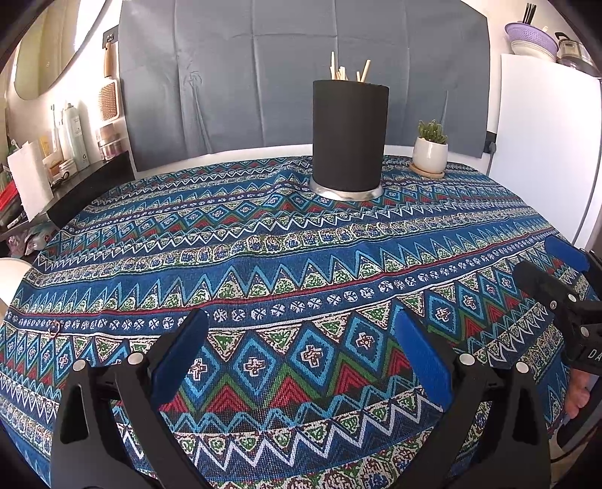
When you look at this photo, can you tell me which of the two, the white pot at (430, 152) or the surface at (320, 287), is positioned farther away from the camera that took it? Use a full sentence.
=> Between the white pot at (430, 152) and the surface at (320, 287), the greater distance from the camera belongs to the white pot at (430, 152).
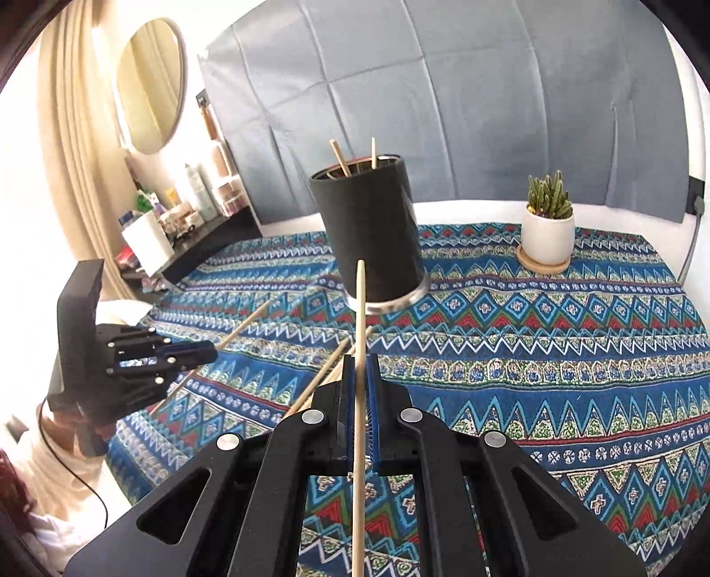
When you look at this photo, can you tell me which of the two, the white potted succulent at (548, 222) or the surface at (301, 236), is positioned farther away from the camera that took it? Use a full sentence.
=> Between the white potted succulent at (548, 222) and the surface at (301, 236), the greater distance from the camera belongs to the surface at (301, 236).
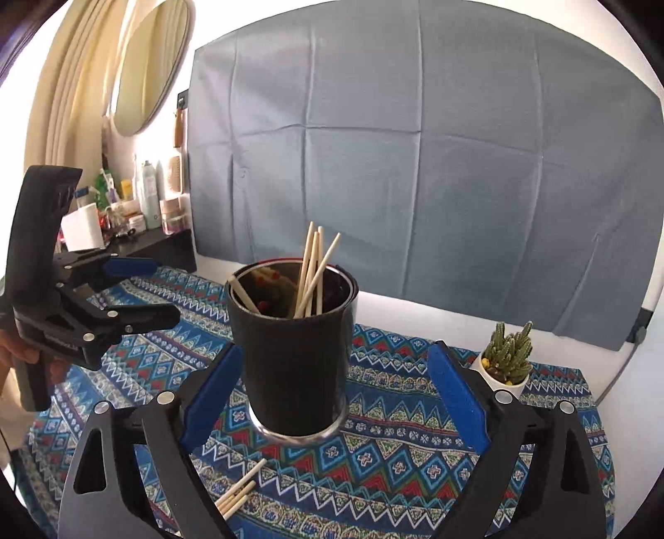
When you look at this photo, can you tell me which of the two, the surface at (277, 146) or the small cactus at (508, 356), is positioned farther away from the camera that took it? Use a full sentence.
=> Between the surface at (277, 146) and the small cactus at (508, 356), the greater distance from the camera belongs to the surface at (277, 146).
